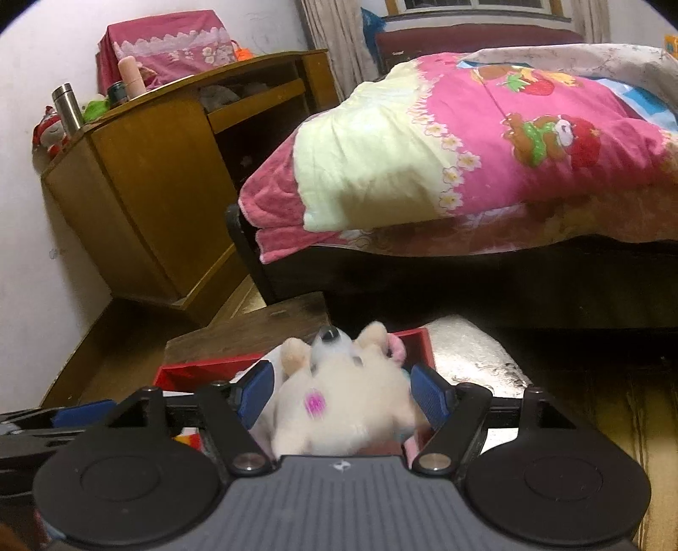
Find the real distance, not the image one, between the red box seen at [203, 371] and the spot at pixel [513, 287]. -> 372 mm
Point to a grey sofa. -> I don't see a grey sofa.
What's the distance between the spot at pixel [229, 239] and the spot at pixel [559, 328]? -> 841 mm
